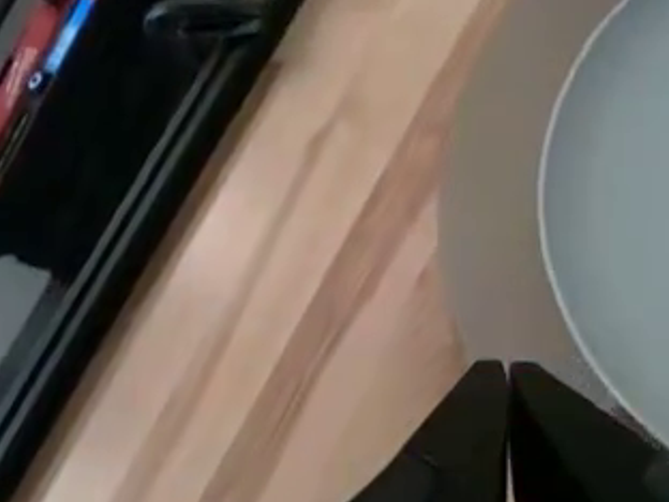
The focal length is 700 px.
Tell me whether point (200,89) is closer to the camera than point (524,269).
no
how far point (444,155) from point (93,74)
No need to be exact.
around 961 millimeters
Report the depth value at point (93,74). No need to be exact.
around 1169 millimeters
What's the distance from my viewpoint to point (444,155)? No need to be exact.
around 340 millimeters
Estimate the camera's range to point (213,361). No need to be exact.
around 367 millimeters
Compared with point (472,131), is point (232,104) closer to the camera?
no
